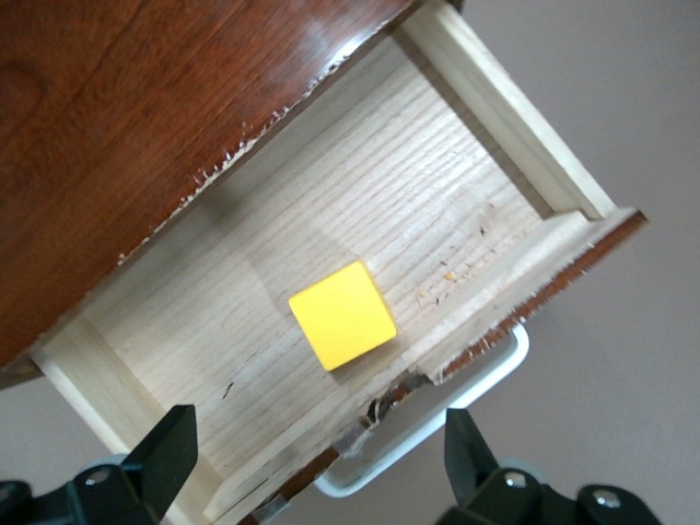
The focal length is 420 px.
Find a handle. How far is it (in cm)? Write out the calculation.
Position in the image: (334, 486)
Edges: (325, 494), (528, 338)
Apparent size = sqrt((528 - 325)^2 + (494 - 338)^2) = 256 px
True size: about 16.1 cm
Depth = focal length * true size / apparent size = 420 * 16.1 / 256 = 26.4 cm
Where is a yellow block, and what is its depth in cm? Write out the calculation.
Position in the image: (341, 312)
Edges: (307, 336), (381, 296)
Apparent size = sqrt((381 - 307)^2 + (336 - 296)^2) = 84 px
True size: about 4.9 cm
Depth = focal length * true size / apparent size = 420 * 4.9 / 84 = 24.5 cm
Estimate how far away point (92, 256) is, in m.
0.21
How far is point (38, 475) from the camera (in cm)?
44.5
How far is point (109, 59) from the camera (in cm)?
21.3
